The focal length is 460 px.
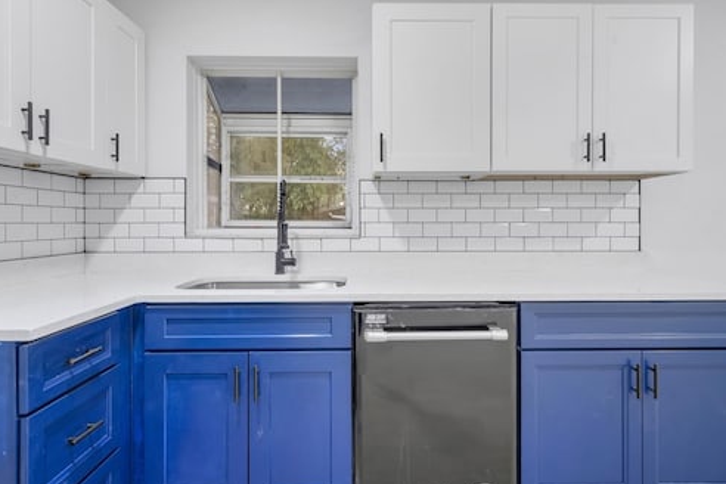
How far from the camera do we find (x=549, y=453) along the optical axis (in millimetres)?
1726

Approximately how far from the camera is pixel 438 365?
168 cm

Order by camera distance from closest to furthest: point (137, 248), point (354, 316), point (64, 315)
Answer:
point (64, 315) < point (354, 316) < point (137, 248)

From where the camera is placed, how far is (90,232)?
7.57 feet

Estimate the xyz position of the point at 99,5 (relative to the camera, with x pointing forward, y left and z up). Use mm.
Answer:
(1822, 1072, 967)

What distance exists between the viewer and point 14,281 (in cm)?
184

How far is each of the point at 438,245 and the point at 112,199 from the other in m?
1.66

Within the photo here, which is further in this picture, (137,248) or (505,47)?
(137,248)

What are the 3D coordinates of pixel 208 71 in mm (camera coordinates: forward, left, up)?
(2414, 827, 918)

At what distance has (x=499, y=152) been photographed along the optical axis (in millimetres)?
1938

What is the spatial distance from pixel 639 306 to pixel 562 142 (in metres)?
0.73

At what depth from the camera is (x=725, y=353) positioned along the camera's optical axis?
5.55 ft

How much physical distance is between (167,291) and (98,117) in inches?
30.9

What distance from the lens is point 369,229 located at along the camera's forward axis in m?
2.33

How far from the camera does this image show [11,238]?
1.86 m

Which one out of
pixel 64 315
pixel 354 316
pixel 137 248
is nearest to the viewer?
pixel 64 315

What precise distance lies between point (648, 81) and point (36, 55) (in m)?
2.34

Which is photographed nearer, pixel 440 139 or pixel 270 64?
pixel 440 139

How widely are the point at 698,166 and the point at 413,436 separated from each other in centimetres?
203

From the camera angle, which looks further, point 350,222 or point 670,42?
point 350,222

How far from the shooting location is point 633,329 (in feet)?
5.56

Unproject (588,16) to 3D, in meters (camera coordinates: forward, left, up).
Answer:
(1.88, -0.96, 0.96)

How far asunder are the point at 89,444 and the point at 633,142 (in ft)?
7.57
